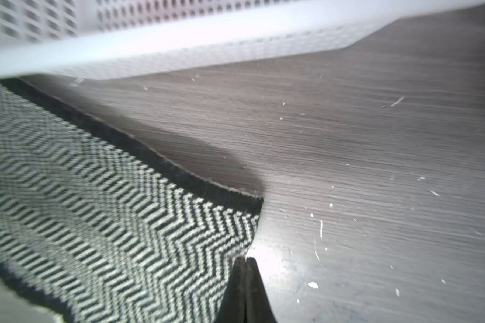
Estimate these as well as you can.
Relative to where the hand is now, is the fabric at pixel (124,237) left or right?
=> left
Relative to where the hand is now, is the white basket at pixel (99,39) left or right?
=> left
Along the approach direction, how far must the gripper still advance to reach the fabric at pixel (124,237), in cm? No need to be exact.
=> roughly 8 centimetres
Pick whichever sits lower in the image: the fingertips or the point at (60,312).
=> the point at (60,312)
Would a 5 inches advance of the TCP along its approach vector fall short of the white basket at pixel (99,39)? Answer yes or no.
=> no
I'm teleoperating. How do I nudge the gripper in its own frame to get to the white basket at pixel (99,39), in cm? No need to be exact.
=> left: 8 centimetres, then up: 10 centimetres, then forward: 5 centimetres
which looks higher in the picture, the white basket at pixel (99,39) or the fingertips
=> the white basket at pixel (99,39)
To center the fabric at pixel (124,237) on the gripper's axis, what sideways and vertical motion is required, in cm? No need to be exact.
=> left: 14 centimetres, then down: 7 centimetres
